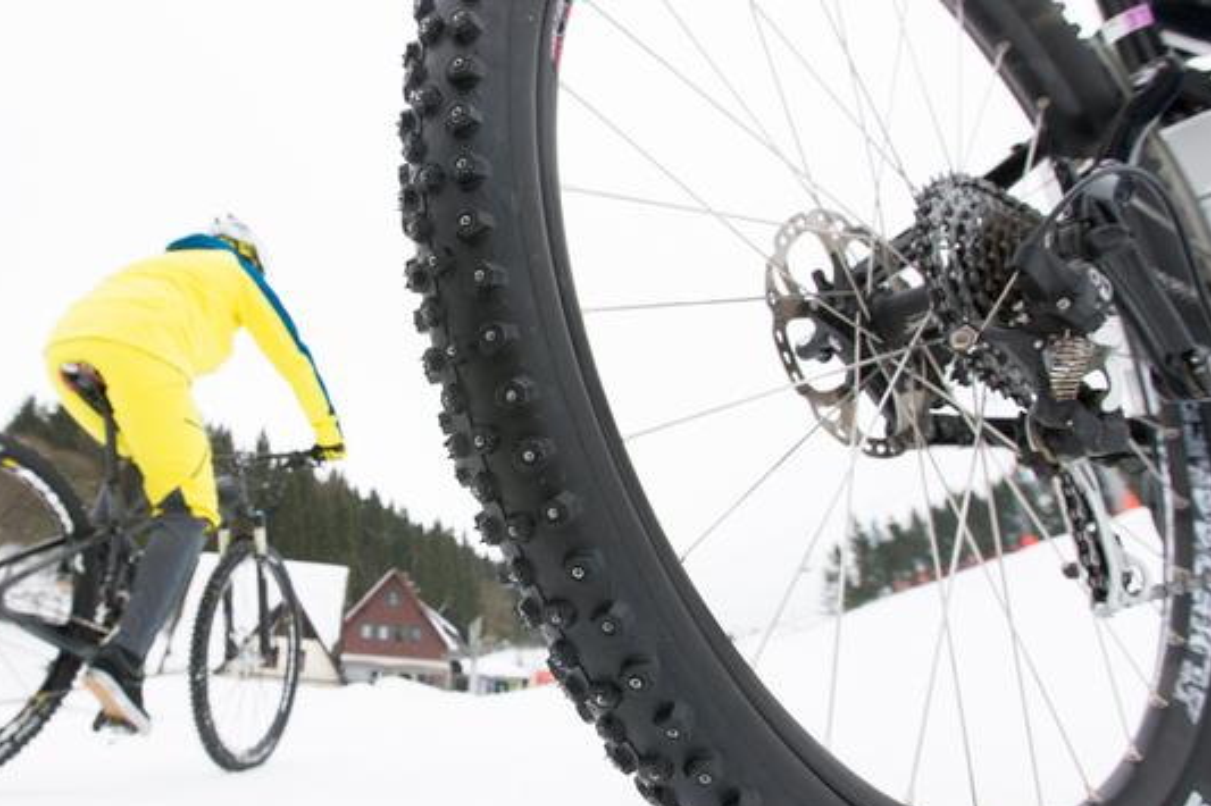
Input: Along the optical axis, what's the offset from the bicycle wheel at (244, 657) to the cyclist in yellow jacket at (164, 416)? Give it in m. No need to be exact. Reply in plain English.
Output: Estimated -0.7m.
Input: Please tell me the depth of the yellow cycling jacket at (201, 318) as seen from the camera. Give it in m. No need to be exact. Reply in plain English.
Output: About 2.9m.
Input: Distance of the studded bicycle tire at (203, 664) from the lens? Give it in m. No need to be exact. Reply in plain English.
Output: Somewhere near 3.1m.
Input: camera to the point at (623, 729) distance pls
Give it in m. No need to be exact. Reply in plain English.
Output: Maybe 1.2m.
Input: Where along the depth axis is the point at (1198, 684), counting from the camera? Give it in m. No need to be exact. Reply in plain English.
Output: Roughly 1.7m from the viewpoint.
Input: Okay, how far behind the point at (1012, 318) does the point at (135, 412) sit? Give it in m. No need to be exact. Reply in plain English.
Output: 1.0m.
